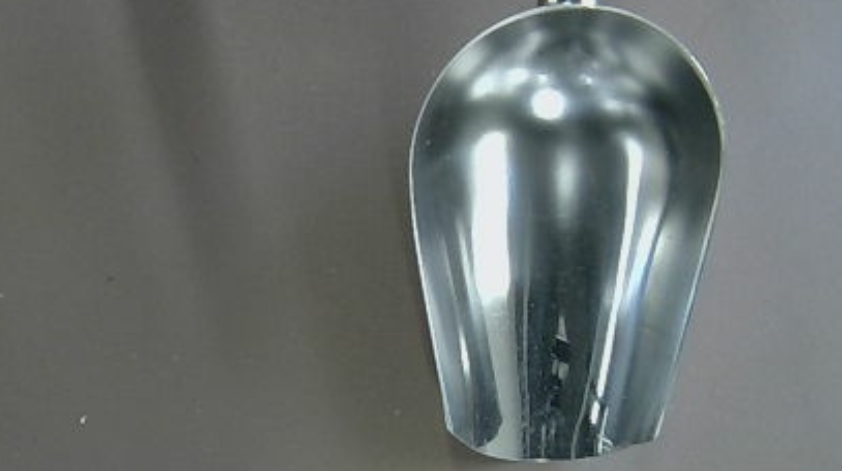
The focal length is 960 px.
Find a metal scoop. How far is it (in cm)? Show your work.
Location: (567, 135)
Edge pixels: (412, 148), (720, 148)
Size in pixels = 720 − 412 = 308 px
Actual size ≈ 9.6 cm
Distance = focal length × actual size ÷ size in pixels = 960 × 9.6 ÷ 308 = 29.9 cm
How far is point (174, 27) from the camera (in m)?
0.338
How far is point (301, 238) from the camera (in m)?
0.337
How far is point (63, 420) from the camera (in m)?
0.336
